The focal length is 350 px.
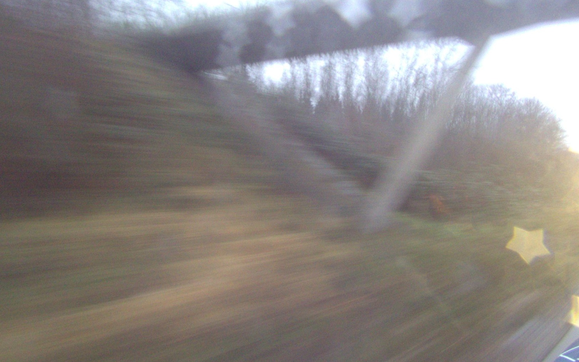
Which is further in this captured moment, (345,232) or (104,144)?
(345,232)

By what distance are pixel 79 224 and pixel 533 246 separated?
31.3ft

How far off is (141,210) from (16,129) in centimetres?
198

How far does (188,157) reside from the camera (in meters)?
6.05

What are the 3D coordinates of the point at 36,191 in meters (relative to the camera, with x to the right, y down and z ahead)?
(-3.58, 0.14, 4.98)

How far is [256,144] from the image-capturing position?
844 centimetres

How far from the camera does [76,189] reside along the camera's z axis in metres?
4.99

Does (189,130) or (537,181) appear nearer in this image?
(189,130)

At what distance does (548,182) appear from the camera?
2563cm

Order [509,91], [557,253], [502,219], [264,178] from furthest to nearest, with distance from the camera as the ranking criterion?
[509,91] > [502,219] > [557,253] > [264,178]

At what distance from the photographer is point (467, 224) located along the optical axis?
36.6 ft

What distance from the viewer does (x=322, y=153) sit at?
567 inches

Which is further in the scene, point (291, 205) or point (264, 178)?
point (264, 178)

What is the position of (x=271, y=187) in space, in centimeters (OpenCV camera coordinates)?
(-35, 12, 698)

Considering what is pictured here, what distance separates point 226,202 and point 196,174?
70 cm

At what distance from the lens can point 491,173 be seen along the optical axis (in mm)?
18262

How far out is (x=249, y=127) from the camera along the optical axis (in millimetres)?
9659

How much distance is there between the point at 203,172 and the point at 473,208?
1240cm

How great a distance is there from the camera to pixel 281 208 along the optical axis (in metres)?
6.43

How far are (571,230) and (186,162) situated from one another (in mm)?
11722

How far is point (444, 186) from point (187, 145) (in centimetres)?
1078

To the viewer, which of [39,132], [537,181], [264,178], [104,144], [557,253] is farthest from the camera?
[537,181]

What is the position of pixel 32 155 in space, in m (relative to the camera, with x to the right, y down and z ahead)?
(-3.28, -0.31, 4.49)
